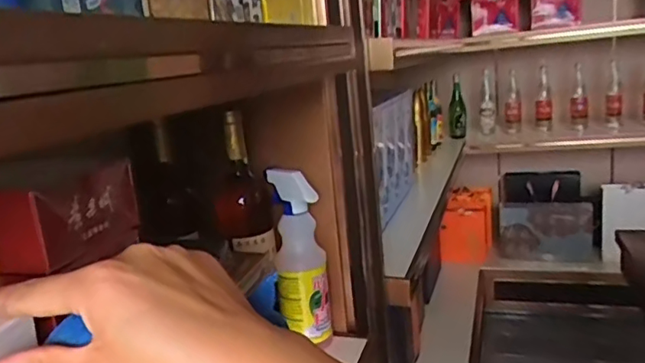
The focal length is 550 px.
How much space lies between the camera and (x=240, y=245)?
27.91 inches

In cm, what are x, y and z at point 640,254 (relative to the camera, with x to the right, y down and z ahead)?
(72.8, 16.7, 126.4)

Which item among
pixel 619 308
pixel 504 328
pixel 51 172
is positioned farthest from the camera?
pixel 504 328

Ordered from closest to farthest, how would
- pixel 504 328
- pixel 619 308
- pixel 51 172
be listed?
pixel 51 172 < pixel 619 308 < pixel 504 328

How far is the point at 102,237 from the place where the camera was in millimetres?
345

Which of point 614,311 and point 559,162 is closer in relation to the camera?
point 614,311

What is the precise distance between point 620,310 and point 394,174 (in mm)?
1371

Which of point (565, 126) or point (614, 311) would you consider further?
point (565, 126)

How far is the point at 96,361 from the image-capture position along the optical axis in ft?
0.780

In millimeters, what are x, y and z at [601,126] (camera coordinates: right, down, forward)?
(1192, -234, 2366)

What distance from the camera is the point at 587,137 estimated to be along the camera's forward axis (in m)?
2.334

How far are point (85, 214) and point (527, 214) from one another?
2260 millimetres

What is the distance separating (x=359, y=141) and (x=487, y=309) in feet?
5.862

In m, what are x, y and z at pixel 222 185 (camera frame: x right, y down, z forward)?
(-0.131, 0.005, 0.722)

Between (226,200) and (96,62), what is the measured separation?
18.99 inches

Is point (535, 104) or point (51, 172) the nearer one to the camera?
point (51, 172)

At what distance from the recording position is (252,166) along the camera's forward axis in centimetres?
72.0

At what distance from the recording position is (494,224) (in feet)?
7.983

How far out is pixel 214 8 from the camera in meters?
0.448

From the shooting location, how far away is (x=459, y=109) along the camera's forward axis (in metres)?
2.349

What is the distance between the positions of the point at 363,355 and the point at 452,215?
158.4 cm

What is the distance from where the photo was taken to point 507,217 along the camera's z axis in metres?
2.421

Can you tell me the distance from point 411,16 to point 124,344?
1.576 m
